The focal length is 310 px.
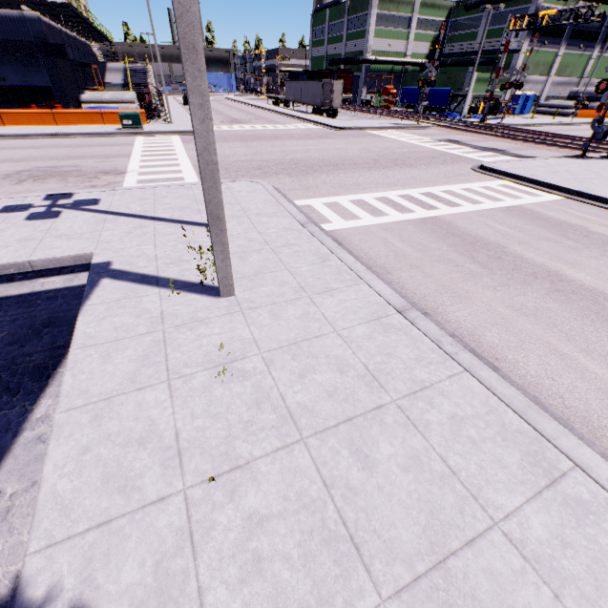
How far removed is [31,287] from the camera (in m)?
6.57

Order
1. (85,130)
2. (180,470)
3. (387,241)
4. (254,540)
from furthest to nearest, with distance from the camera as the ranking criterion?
1. (85,130)
2. (387,241)
3. (180,470)
4. (254,540)

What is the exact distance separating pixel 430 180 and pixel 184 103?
4950cm

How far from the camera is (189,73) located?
3637 millimetres

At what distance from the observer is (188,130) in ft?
77.0

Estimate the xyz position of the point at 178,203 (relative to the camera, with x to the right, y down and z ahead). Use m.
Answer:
(-3.95, -3.18, 9.66)

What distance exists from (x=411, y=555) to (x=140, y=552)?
7.42 feet

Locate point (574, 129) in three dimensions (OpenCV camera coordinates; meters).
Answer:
(29.88, -19.34, 33.84)

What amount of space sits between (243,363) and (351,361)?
4.99 ft

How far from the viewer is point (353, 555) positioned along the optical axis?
2.55 m

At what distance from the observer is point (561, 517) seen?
9.26 feet

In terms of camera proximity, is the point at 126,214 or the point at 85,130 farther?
the point at 85,130

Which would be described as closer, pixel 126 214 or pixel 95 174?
pixel 126 214

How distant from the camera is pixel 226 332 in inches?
188

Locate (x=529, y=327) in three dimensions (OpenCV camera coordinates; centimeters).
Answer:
(404, 42, 548)

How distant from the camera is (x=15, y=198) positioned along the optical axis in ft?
31.9

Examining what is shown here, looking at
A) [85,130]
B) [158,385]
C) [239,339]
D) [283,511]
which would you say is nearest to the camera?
[283,511]

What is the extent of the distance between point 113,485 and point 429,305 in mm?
5501

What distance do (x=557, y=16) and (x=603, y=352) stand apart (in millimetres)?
65018

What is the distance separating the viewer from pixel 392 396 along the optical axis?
12.7 ft

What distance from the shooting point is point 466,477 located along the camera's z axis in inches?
122

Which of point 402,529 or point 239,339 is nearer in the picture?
point 402,529

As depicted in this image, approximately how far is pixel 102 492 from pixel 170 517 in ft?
2.43
